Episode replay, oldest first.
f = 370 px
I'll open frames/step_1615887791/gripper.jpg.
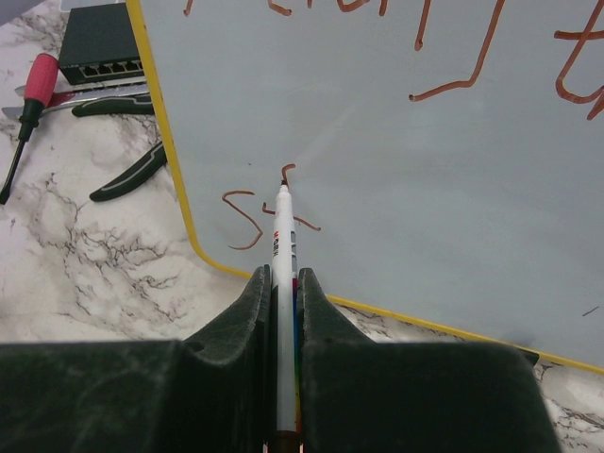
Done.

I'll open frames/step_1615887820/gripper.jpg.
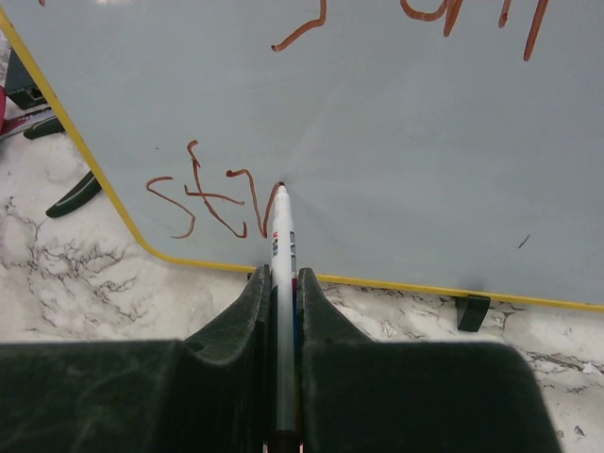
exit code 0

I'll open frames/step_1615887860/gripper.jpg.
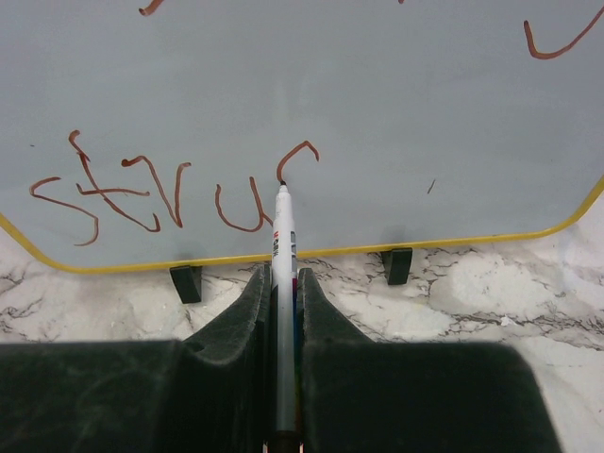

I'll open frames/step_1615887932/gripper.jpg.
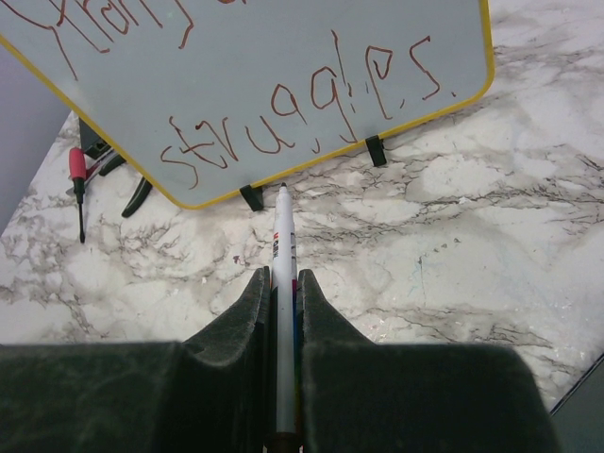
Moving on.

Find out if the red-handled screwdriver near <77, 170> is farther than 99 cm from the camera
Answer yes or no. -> no
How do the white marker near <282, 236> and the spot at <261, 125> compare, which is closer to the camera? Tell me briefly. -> The white marker near <282, 236> is closest.
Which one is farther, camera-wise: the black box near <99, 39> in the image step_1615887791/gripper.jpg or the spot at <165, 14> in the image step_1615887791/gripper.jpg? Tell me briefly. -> The black box near <99, 39> in the image step_1615887791/gripper.jpg is further away.
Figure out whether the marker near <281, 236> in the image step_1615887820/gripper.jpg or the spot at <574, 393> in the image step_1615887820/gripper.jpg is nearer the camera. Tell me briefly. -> I'd say the marker near <281, 236> in the image step_1615887820/gripper.jpg.
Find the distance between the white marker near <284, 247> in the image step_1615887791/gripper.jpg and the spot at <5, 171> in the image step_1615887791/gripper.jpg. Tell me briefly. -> I get 34.3 cm.
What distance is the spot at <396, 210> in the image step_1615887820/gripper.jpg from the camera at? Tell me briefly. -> It's about 19.5 cm away.
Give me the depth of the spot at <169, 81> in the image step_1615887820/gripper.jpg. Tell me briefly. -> About 16.3 cm.
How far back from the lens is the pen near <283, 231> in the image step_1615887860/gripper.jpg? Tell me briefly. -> Close to 16.0 cm.
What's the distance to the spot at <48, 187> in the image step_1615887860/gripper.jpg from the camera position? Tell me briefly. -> It's about 18.5 cm away.
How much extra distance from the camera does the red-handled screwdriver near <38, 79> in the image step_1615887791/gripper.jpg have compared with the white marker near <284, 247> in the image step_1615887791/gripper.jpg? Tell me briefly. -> Close to 20.9 cm.
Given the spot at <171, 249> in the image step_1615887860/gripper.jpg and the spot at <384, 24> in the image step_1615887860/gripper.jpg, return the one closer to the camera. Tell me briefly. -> The spot at <384, 24> in the image step_1615887860/gripper.jpg, by the look of it.
